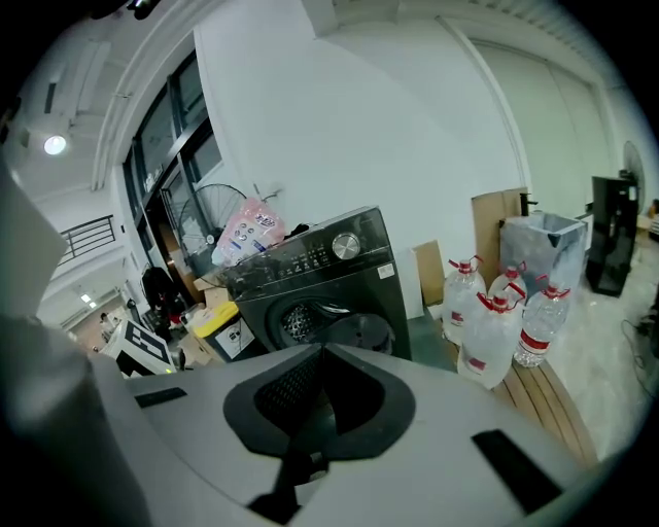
Prompt: Guess how far the spot at pixel (450, 328) is from the lens. A rough figure will do.
Response: Depth: 0.78 m.

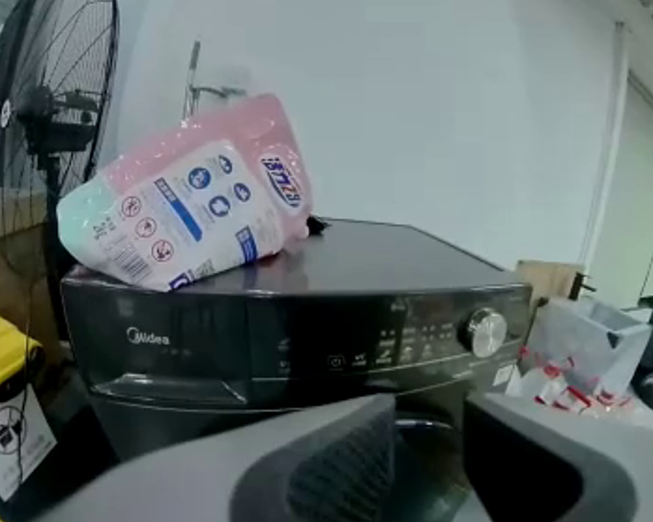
Prompt: Guess how far the washing machine at (294, 319) is from the lens. A rough figure will do.
Response: Depth: 0.28 m.

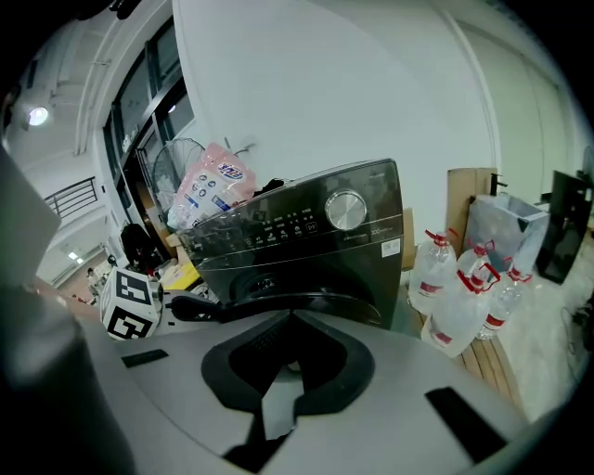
Prompt: Guess how far the spot at pixel (276, 233) is from the lens. A rough figure will do.
Response: Depth: 0.26 m.

